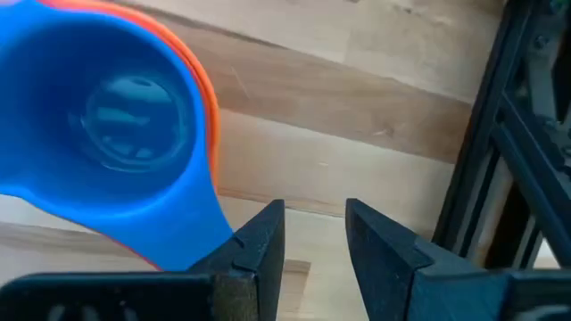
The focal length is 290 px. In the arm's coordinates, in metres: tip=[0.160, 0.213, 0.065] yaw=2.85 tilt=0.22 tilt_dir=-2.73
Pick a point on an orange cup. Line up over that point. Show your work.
Orange cup: pixel (207, 106)
Where the gripper would land: (287, 163)
Error right in the picture ≈ -0.041 m
Error up in the picture ≈ 0.039 m
Picture right, in the arm's axes = (cos(yaw), sin(yaw)) = (cos(2.85), sin(2.85)) = (-0.958, 0.287)
Picture up, in the arm's axes = (-sin(yaw), cos(yaw)) = (-0.287, -0.958)
Move = error right * picture right + error up * picture up = -0.041 * (-0.958, 0.287) + 0.039 * (-0.287, -0.958) = (0.028, -0.049) m
Goal = tip + move = (0.160, 0.213) + (0.028, -0.049) = (0.188, 0.164) m
Length of the move = sqrt(0.028^2 + (-0.049)^2) = 0.056 m
Lined up already (within 0.02 m)? 0.056 >= 0.02, so no
